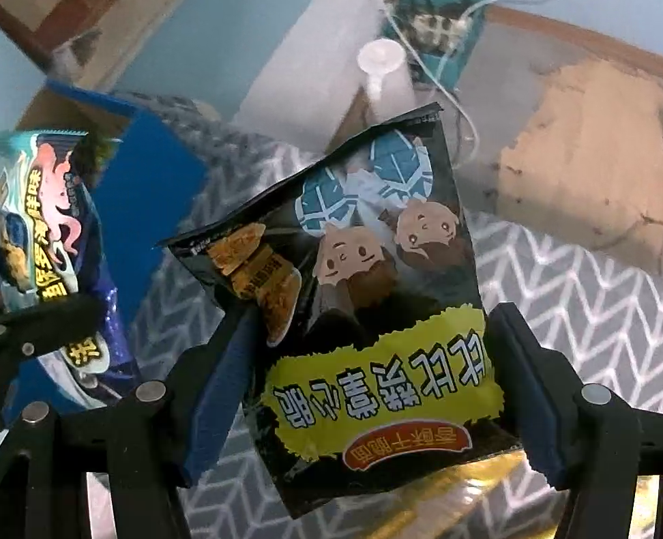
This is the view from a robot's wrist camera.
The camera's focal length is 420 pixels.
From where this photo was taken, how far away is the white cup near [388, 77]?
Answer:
36.4 in.
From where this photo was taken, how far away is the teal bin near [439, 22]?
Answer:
43.2 in.
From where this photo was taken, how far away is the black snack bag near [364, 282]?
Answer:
3.8 in.
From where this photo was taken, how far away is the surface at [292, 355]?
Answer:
4.1 in.
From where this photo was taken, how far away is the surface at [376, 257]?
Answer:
3.8 in.
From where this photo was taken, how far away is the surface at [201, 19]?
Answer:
23.1 in.
